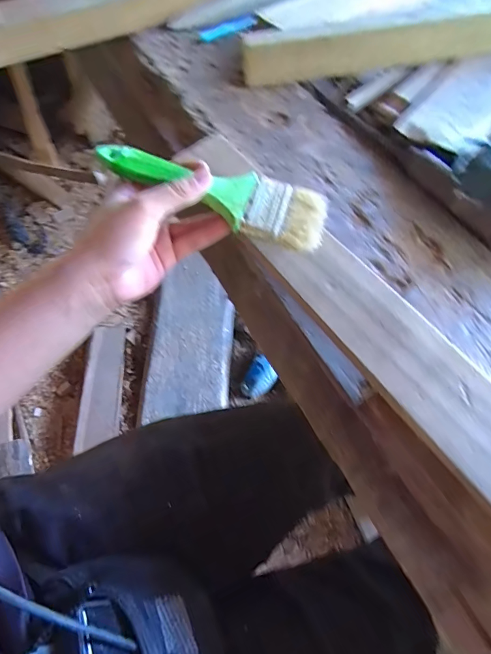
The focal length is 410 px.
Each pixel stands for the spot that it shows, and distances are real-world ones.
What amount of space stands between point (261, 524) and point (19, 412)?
0.839 meters

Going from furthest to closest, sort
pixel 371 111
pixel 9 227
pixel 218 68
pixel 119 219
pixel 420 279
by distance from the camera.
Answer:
pixel 9 227 → pixel 218 68 → pixel 371 111 → pixel 420 279 → pixel 119 219

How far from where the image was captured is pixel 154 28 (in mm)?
587

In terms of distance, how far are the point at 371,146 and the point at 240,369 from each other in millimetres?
680

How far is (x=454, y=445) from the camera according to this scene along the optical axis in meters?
0.277

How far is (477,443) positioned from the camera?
0.904 feet

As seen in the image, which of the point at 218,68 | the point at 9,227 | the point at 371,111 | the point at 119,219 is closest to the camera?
the point at 119,219

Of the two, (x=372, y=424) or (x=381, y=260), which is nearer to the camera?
(x=372, y=424)

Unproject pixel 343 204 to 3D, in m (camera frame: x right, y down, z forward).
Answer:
(0.100, -0.125, 0.429)

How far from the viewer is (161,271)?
35.4 cm

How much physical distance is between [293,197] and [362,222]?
0.315 feet

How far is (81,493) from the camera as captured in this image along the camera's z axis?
377mm

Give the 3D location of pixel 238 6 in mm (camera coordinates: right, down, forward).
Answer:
(-10, -445, 593)

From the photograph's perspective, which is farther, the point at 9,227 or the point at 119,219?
the point at 9,227

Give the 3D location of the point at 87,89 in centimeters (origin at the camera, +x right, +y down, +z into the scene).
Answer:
(-47.3, -70.8, 124.3)

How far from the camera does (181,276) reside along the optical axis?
1152 millimetres

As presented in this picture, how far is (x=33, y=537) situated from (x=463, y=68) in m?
0.683

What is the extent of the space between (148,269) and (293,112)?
0.303 meters

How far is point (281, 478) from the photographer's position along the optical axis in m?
0.428

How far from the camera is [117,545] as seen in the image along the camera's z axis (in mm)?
351

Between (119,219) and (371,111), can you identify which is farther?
(371,111)

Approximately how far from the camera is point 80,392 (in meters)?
1.037
